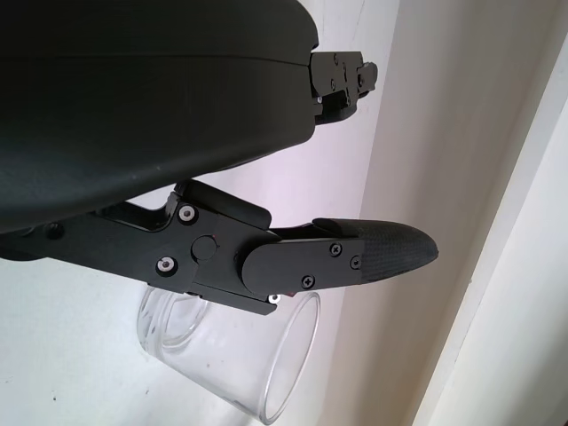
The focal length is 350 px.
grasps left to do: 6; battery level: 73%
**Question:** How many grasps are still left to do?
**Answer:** There are 6 grasps left to do.

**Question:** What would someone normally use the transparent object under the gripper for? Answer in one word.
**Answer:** Drinking

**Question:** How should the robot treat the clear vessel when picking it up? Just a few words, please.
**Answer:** Grip it gently and steadily

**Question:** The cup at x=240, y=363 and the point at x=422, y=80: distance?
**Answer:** about 41.4 cm

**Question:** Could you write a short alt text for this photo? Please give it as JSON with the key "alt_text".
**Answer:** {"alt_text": "A black robotic gripper beside a clear, empty glass on a pale surface"}

